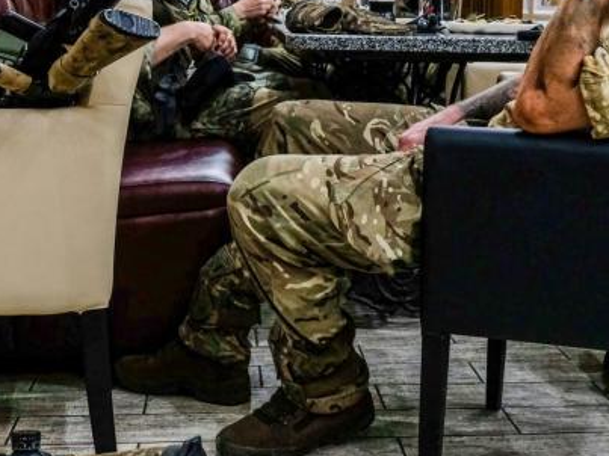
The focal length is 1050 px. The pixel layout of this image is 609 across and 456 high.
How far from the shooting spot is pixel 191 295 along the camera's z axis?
2175 mm

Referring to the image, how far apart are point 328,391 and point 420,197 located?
0.41m

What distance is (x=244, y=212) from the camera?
173 centimetres

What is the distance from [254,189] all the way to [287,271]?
0.14 m

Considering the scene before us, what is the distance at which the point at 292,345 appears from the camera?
5.87ft

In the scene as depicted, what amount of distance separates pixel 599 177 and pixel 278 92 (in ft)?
5.06

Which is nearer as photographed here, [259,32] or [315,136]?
[315,136]

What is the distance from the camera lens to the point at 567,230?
1.44 metres

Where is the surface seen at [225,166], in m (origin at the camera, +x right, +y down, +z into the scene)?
(-0.17, -0.13, 2.29)

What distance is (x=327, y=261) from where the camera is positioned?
5.64ft

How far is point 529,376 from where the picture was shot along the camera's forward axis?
2.27 metres

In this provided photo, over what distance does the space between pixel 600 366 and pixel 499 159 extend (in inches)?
42.0

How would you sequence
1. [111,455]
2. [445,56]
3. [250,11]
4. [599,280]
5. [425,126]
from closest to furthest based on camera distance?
[111,455], [599,280], [425,126], [445,56], [250,11]

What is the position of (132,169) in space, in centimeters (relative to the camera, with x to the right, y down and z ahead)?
(-36, -12, 222)

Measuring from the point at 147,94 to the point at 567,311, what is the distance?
1369mm

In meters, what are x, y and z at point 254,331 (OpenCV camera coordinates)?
(-0.12, 0.26, 2.65)

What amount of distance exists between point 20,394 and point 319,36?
96cm

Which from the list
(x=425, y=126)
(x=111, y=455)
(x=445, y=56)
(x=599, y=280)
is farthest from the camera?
(x=445, y=56)

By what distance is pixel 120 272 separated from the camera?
2146 millimetres

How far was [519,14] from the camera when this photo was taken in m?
4.21

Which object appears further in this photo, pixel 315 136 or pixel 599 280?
pixel 315 136

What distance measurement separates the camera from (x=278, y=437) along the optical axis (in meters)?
1.81

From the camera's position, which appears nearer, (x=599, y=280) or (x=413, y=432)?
(x=599, y=280)
